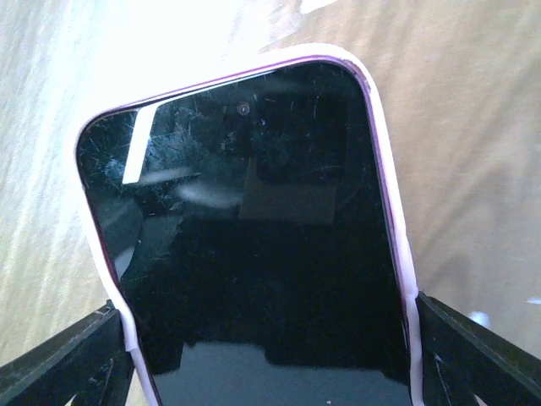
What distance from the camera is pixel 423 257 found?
0.339 feet

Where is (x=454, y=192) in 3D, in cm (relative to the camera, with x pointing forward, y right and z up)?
(10.2, 5.7, 0.4)

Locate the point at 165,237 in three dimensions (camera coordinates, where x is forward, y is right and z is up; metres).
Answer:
(0.086, -0.028, -0.009)

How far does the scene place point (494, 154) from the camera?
0.101 m

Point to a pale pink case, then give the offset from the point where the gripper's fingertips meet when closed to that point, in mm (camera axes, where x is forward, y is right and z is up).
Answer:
(406,264), offset (-10, 35, 17)

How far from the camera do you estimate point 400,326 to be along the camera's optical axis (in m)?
0.085

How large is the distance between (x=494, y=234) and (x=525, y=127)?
0.034 m

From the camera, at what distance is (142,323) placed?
0.279ft

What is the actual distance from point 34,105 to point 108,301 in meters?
0.062

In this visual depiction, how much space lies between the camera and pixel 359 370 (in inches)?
3.50

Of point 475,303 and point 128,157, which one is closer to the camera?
point 128,157

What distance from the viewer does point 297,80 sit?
8.0 centimetres

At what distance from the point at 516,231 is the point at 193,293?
0.330 ft

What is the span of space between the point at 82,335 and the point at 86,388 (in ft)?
0.034

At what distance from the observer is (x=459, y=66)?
98 millimetres

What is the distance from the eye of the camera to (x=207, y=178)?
8.4 centimetres
